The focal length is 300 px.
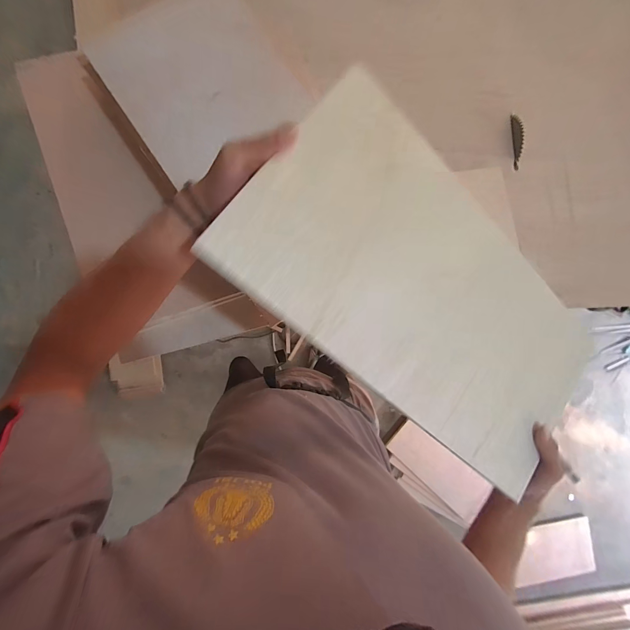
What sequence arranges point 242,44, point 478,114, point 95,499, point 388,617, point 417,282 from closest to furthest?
point 388,617 → point 95,499 → point 417,282 → point 242,44 → point 478,114

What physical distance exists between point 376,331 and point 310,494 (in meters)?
0.167

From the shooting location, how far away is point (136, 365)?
1404 millimetres

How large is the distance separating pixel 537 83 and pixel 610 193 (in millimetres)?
365

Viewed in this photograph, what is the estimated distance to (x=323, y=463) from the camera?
0.992ft

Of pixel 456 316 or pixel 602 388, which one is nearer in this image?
pixel 456 316

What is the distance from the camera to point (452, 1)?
873 millimetres

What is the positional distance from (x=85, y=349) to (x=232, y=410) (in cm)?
24.2

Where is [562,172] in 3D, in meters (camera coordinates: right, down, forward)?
(0.657, -0.377, 0.794)

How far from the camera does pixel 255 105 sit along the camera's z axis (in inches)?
18.70

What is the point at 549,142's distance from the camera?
773 mm

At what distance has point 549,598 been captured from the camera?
1553 mm

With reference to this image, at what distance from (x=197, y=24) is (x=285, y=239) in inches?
17.13

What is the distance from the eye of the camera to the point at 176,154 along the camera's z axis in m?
0.451

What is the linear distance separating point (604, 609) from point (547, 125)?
2.329 metres

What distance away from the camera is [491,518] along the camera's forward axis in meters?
0.431

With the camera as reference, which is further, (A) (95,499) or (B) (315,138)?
(B) (315,138)

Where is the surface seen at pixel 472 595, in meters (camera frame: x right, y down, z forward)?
(0.104, 0.185, 0.198)

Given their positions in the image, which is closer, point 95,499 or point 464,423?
point 95,499

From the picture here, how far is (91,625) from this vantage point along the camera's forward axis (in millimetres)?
138

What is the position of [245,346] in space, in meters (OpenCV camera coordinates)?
(-0.367, 0.163, 1.574)

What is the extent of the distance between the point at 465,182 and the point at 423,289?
1.688 ft

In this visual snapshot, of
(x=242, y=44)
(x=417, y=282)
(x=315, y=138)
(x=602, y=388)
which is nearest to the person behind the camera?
(x=315, y=138)
